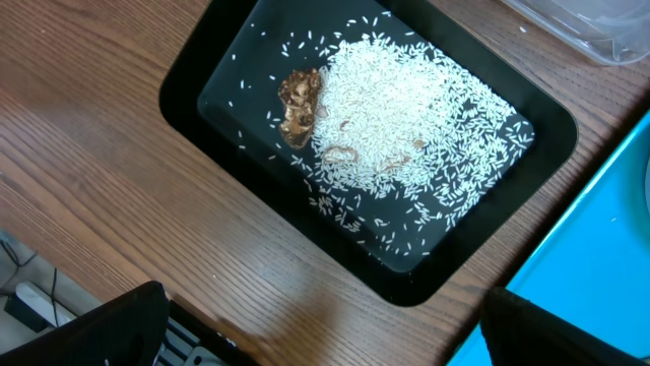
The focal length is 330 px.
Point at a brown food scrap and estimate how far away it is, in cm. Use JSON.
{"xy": [299, 92], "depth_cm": 25.4}
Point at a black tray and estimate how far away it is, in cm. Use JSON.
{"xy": [404, 279], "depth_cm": 28.8}
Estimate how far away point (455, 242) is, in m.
0.271
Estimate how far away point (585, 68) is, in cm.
24.2
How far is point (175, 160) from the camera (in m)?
0.316
